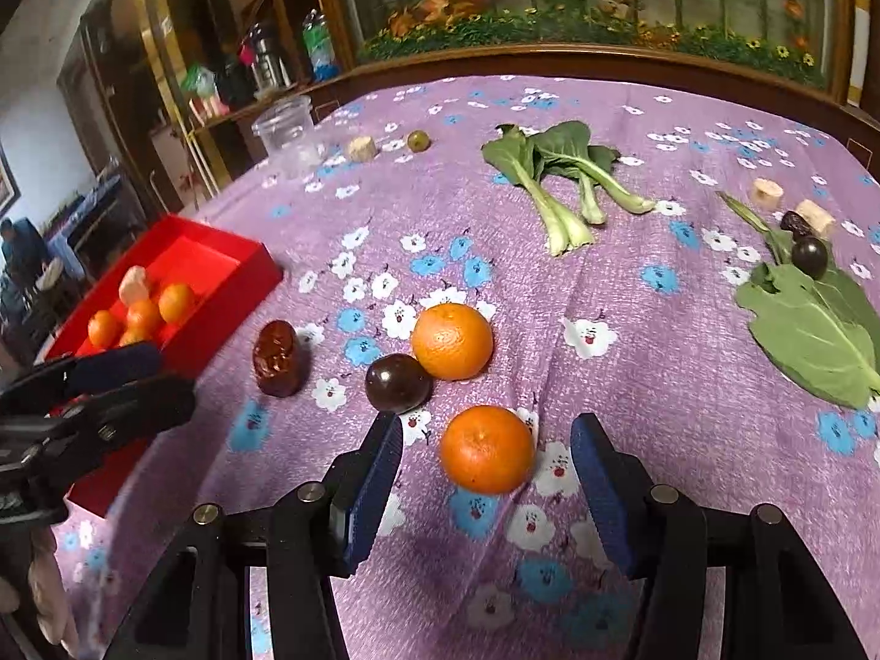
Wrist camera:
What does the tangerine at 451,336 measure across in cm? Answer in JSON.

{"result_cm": 3.5}

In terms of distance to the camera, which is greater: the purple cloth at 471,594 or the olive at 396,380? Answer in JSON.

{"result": "olive"}

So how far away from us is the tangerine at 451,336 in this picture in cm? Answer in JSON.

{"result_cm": 15.5}

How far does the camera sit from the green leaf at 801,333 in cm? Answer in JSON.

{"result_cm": 14.8}

